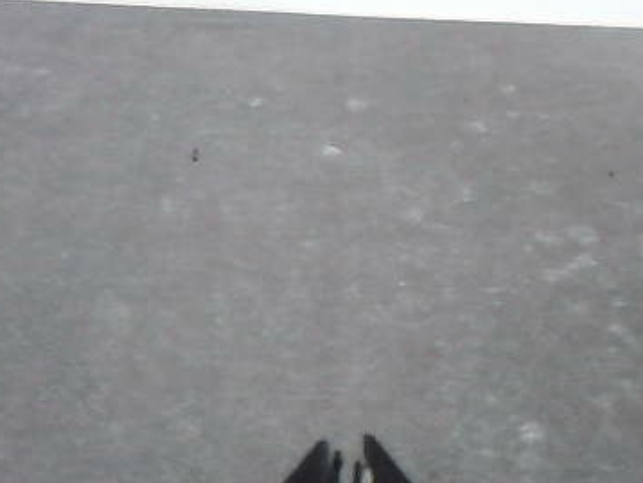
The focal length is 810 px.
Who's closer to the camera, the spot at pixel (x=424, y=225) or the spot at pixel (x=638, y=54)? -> The spot at pixel (x=424, y=225) is in front.
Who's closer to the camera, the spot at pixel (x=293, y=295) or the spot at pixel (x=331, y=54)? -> The spot at pixel (x=293, y=295) is in front.
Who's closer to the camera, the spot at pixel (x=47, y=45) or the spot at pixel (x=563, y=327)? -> The spot at pixel (x=563, y=327) is in front.
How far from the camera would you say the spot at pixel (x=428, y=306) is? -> The camera is 35.0 centimeters from the spot at pixel (x=428, y=306).
